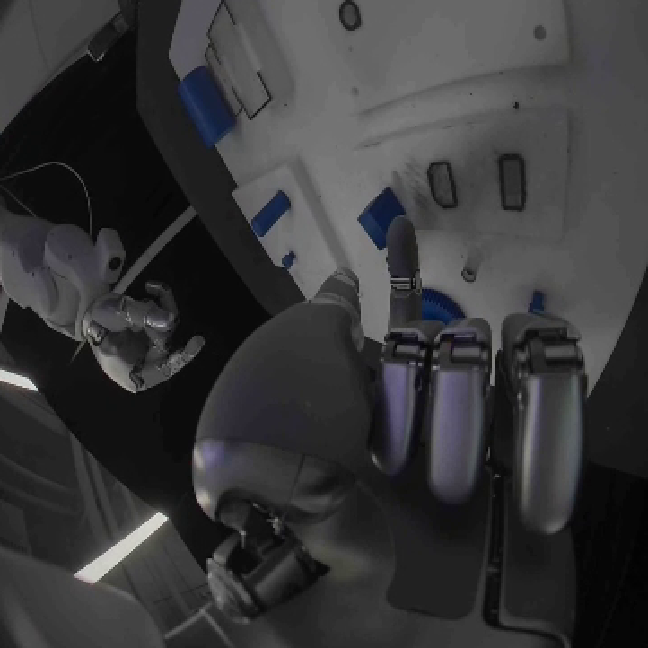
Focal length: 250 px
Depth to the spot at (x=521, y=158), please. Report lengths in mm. about 70 millimetres
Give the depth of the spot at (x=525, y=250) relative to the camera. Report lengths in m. about 0.103 metres
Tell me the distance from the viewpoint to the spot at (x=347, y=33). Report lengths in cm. about 8.4 centimetres
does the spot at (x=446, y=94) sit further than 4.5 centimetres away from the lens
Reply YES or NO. YES
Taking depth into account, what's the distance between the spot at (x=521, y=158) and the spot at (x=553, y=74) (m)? about 0.034 metres
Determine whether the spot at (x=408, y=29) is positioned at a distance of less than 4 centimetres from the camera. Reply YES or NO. NO
